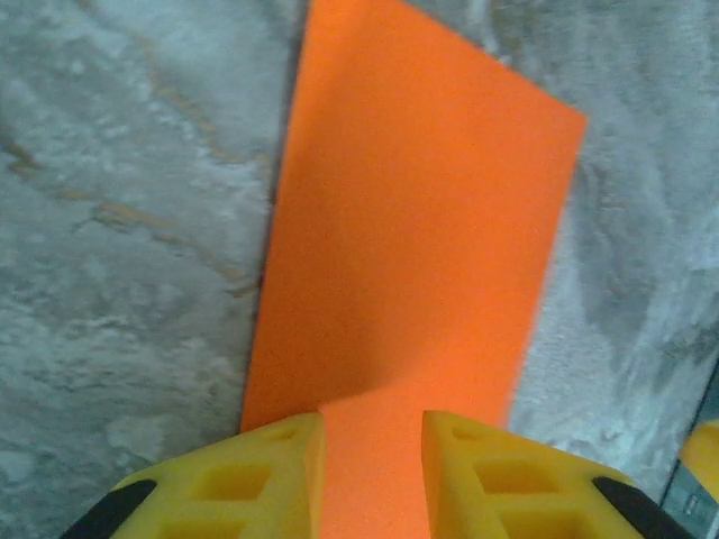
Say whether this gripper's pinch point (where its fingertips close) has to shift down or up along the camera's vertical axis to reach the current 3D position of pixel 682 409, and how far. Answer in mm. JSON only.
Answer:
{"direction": "down", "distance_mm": 82}

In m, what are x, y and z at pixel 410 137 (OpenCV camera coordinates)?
(0.009, -0.026, 0.087)

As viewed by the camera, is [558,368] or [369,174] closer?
[369,174]

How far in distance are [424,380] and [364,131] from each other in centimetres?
6.4

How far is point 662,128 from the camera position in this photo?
167 mm

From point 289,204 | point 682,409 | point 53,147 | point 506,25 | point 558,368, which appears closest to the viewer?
point 53,147

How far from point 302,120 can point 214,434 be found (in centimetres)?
5.7

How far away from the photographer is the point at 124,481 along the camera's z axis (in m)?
0.064

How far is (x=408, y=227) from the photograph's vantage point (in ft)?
0.307

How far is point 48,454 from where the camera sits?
6.2cm

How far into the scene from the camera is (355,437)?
0.102m

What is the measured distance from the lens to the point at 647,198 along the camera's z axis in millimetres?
178

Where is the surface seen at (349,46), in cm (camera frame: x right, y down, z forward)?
(-0.3, -3.7, 7.3)

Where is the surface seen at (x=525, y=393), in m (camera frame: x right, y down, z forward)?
(0.058, 0.045, 0.158)

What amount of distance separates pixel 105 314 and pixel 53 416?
0.016 meters

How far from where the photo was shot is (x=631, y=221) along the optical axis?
6.88 inches

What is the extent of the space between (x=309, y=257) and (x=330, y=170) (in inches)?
0.63

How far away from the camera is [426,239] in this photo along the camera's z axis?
98 millimetres

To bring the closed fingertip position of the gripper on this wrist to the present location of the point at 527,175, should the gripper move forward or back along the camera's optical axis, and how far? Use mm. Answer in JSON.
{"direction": "forward", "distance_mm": 24}

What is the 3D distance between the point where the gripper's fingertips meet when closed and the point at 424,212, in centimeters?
4.9

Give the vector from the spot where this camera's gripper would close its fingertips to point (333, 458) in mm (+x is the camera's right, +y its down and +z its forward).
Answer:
(-9, 8, 7)

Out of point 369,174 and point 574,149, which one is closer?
point 369,174

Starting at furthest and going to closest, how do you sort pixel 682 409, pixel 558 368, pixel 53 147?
1. pixel 682 409
2. pixel 558 368
3. pixel 53 147

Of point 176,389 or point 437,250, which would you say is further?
point 437,250

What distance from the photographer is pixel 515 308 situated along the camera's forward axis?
134mm

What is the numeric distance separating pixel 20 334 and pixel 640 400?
12.19 inches

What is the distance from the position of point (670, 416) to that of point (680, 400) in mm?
19
